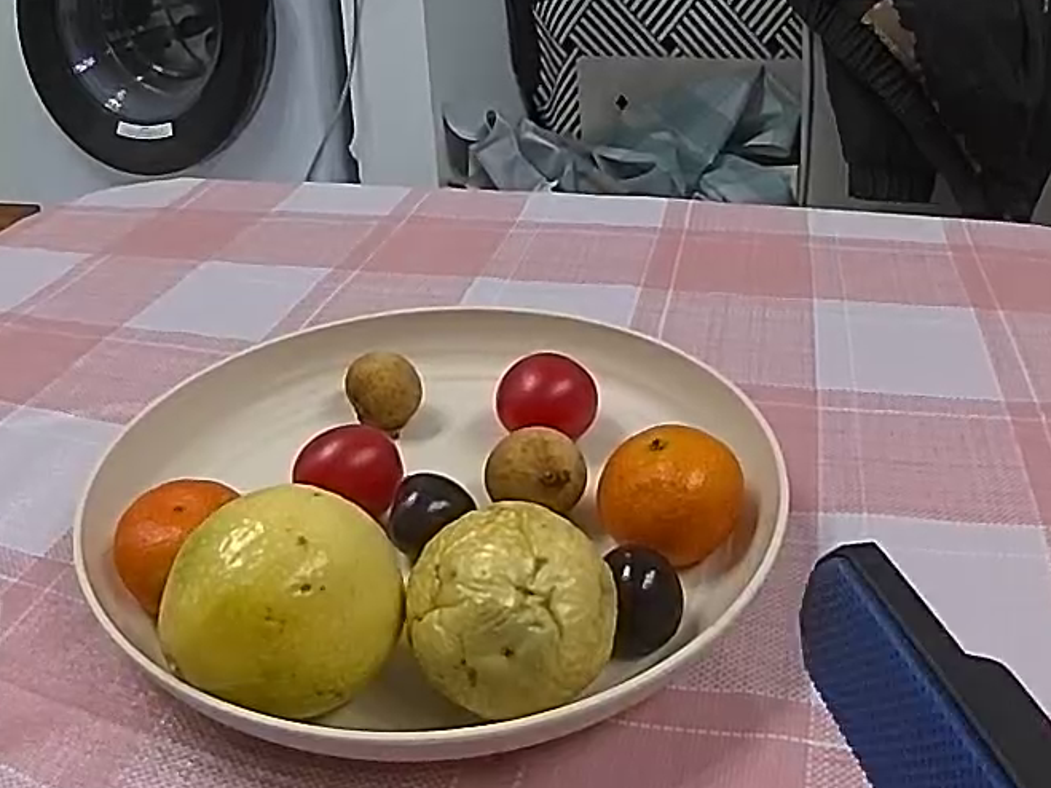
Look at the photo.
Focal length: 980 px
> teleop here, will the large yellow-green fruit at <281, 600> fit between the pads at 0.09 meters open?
yes
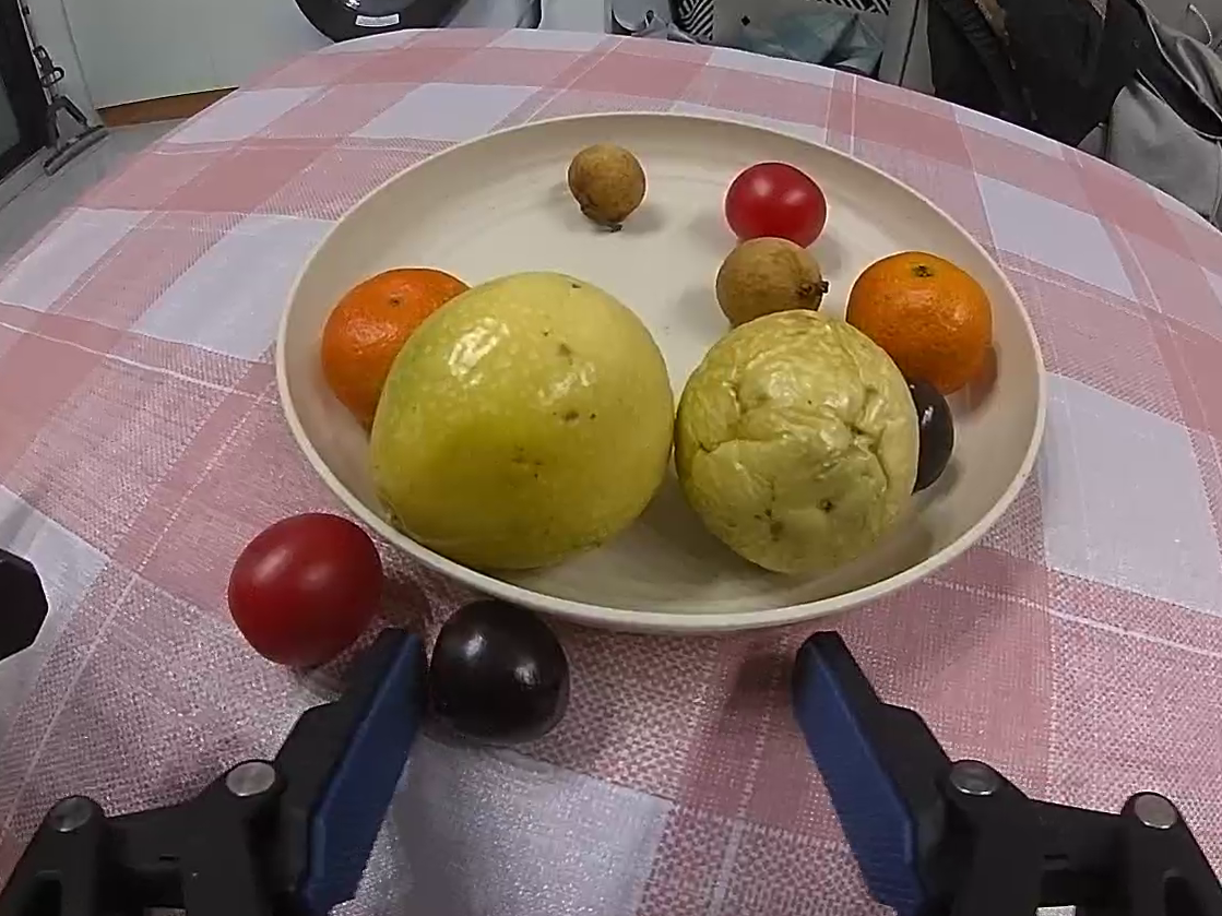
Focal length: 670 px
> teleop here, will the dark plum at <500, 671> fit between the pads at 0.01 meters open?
no
